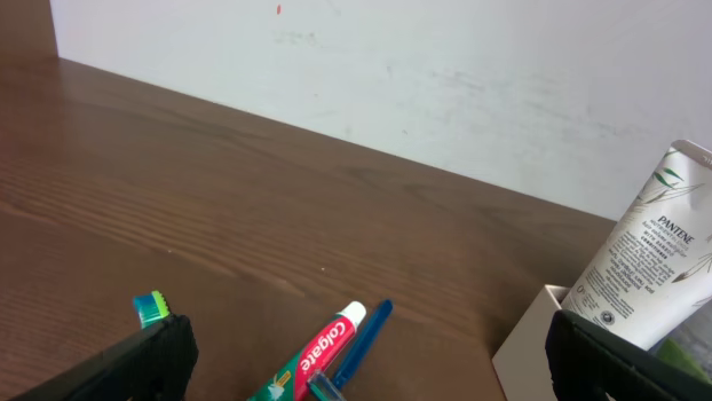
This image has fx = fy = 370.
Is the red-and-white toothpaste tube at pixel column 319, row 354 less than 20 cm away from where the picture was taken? no
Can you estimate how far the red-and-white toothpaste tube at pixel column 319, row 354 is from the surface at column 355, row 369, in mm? approximately 32 mm
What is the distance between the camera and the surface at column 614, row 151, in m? approximately 0.572 m
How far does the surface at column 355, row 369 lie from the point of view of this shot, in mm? approximately 270 mm
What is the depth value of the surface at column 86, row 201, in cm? approximately 35.7 cm
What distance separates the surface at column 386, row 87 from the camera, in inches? approximately 22.5 in
